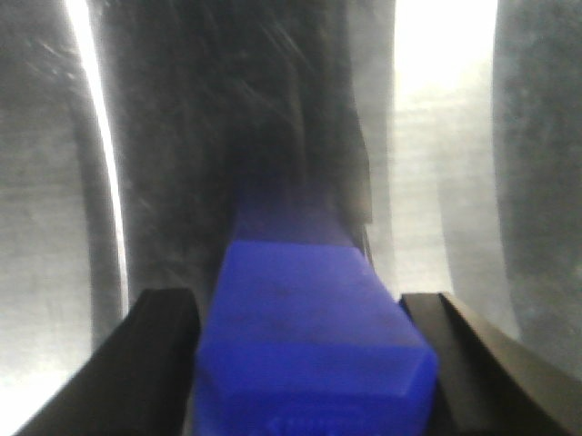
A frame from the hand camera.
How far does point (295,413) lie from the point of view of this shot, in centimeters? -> 7 cm
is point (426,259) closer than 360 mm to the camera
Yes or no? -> Yes
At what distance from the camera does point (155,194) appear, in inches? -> 5 in
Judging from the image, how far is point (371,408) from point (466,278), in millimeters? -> 99 mm
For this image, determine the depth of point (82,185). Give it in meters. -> 0.14 m
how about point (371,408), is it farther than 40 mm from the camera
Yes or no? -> Yes
